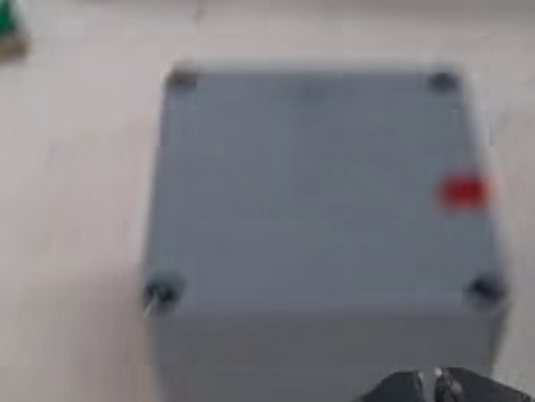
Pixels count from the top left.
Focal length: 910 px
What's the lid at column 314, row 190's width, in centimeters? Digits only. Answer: 7.0
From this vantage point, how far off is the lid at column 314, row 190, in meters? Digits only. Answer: 0.190
